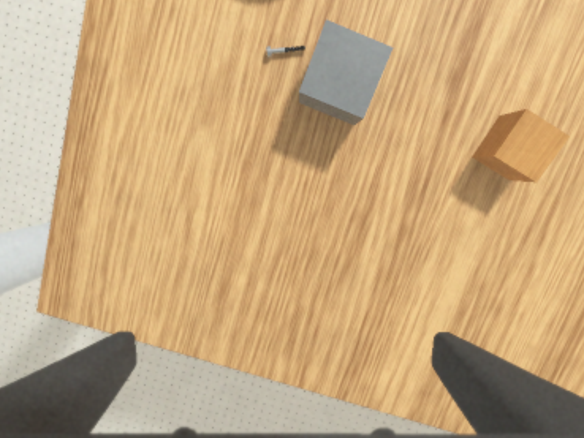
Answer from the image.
**Question:** Find the depth of the block seen at column 344, row 73.
A: 24.5 cm
B: 40.3 cm
**Answer:** A

**Question:** So how far away from us is the bolt seen at column 282, row 49 in this picture?
A: 28.2 cm
B: 59.0 cm
C: 123.3 cm
D: 257.9 cm
**Answer:** A

**Question:** Which lies at the greater depth: the point at column 279, row 389 or the point at column 299, row 27?
A: the point at column 279, row 389
B: the point at column 299, row 27
**Answer:** A

**Question:** What's the distance from my viewpoint to the point at column 181, row 86?
A: 29.3 cm
B: 20.1 cm
**Answer:** A

**Question:** How far does the camera sit from the point at column 95, row 76?
A: 19.3 cm
B: 29.4 cm
**Answer:** B

**Question:** What depth would a depth sensor at the camera report for the point at column 540, row 283?
A: 30.6 cm
B: 11.5 cm
C: 18.8 cm
D: 7.0 cm
**Answer:** A

